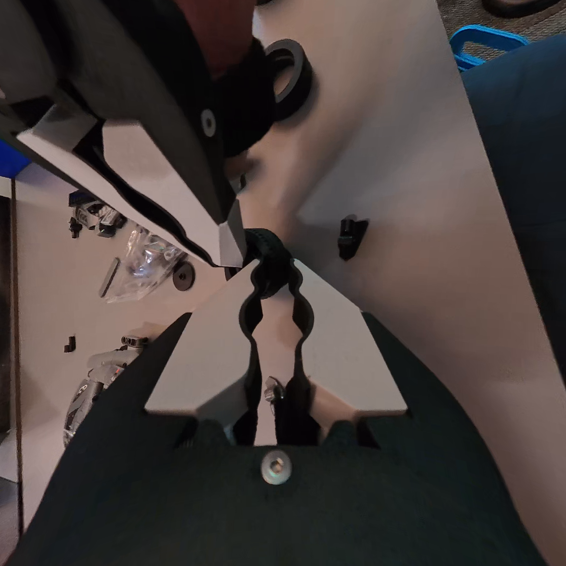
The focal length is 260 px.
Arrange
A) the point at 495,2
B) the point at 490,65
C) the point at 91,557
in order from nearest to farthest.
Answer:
the point at 91,557 < the point at 490,65 < the point at 495,2

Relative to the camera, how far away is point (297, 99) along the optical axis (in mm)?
165

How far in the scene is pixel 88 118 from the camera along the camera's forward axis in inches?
3.26

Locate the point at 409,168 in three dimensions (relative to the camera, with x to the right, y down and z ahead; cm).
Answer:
(6.6, -5.9, 13.6)

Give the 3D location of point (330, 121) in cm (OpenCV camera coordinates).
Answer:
(2.8, -9.8, 15.9)

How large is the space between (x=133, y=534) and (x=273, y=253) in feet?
0.408

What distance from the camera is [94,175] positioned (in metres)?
0.090

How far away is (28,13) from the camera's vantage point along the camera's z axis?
1.58 inches

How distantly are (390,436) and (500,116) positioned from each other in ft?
0.432

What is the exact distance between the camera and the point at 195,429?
0.060 meters

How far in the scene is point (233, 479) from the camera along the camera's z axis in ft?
0.152

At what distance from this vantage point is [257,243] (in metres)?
0.150

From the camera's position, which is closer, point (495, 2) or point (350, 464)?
point (350, 464)

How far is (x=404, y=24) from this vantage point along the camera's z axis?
0.142m

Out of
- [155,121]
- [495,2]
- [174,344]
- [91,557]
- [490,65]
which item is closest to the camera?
[91,557]

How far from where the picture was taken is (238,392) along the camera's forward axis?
0.067 meters

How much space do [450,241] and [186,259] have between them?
0.184m

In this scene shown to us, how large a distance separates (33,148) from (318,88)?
0.153 m

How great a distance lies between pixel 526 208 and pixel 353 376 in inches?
4.90

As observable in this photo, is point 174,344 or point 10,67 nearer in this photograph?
point 10,67

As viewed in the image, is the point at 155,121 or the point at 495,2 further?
the point at 495,2

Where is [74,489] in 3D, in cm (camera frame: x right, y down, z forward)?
(-4.1, 4.0, 4.8)

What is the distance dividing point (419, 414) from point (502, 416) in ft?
0.271
